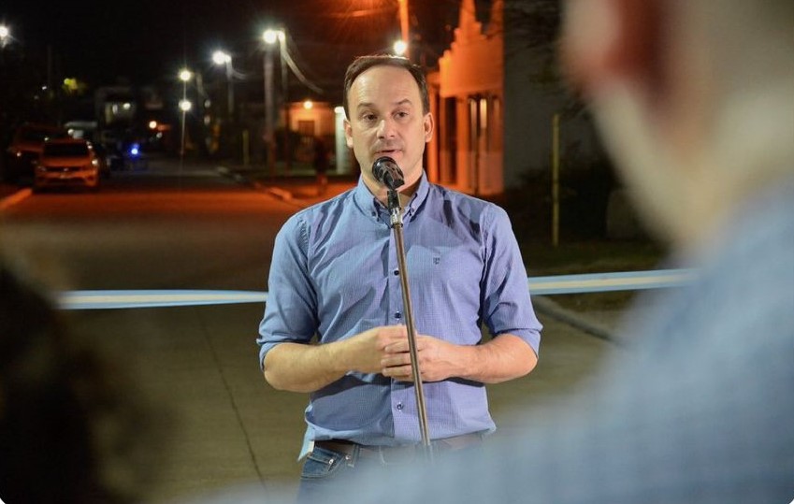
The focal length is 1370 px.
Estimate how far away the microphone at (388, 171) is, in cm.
290.8
